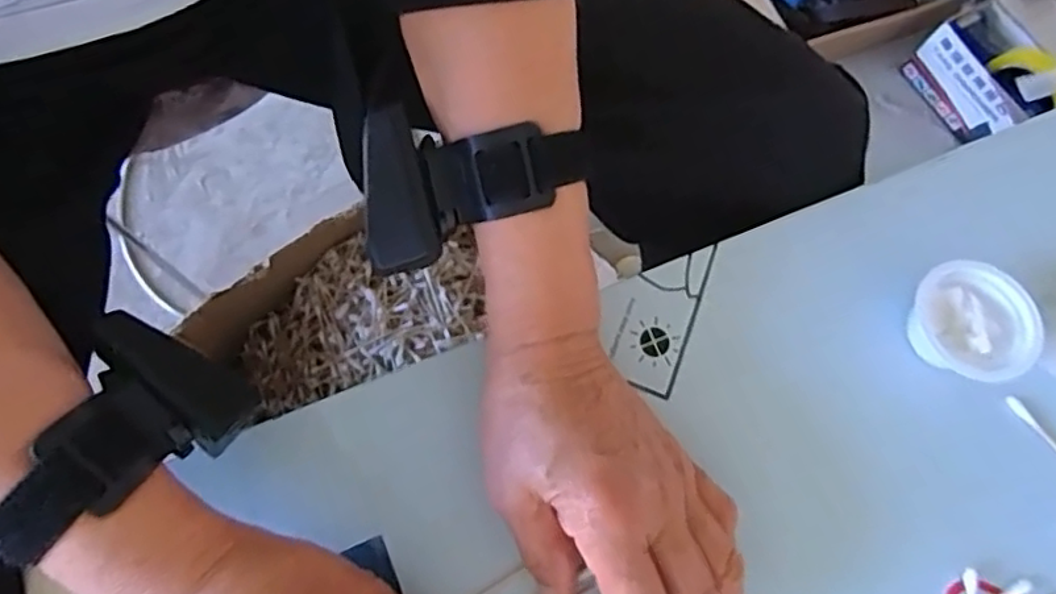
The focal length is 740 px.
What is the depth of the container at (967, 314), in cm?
34.6
